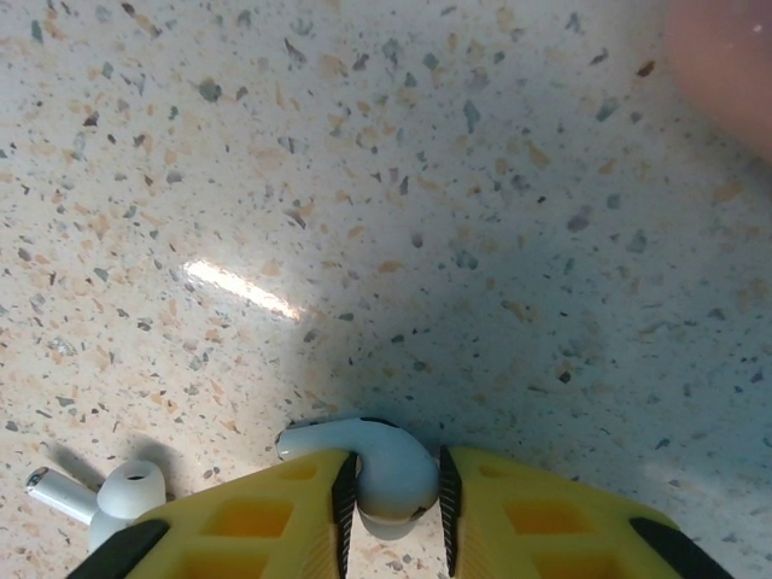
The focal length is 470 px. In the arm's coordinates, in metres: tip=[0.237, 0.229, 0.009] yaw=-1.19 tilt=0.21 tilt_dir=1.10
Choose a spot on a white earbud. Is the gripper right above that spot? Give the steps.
White earbud: pixel (384, 465)
Spot straight below the gripper: (394, 469)
Gap right in the picture: about -0.001 m
Gap up in the picture: about 0.007 m
Picture right, in the arm's axes = (cos(yaw), sin(yaw)) = (cos(-1.19), sin(-1.19)) = (0.372, -0.928)
Picture up, in the arm's axes = (-sin(yaw), cos(yaw)) = (0.928, 0.372)
Move = gap right * picture right + gap up * picture up = -0.001 * (0.372, -0.928) + 0.007 * (0.928, 0.372) = (0.006, 0.004) m
Target = tip + move = (0.237, 0.229) + (0.006, 0.004) = (0.243, 0.233) m
Distance to move = sqrt(0.006^2 + 0.004^2) = 0.007 m
Lined up (within 0.02 m)? 0.007 < 0.02, so yes
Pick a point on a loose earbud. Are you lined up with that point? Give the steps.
Loose earbud: pixel (103, 495)
Spot straight below the gripper: (394, 469)
Gap right in the picture: about -0.060 m
Gap up in the picture: about -0.007 m
Picture right, in the arm's axes = (cos(yaw), sin(yaw)) = (cos(-1.19), sin(-1.19)) = (0.372, -0.928)
Picture up, in the arm's axes = (-sin(yaw), cos(yaw)) = (0.928, 0.372)
Move = gap right * picture right + gap up * picture up = -0.060 * (0.372, -0.928) + (-0.007) * (0.928, 0.372) = (-0.029, 0.053) m
Target = tip + move = (0.237, 0.229) + (-0.029, 0.053) = (0.208, 0.282) m
Distance to move = sqrt((-0.029)^2 + 0.053^2) = 0.060 m
Lined up (within 0.02 m)? 0.060 >= 0.02, so no
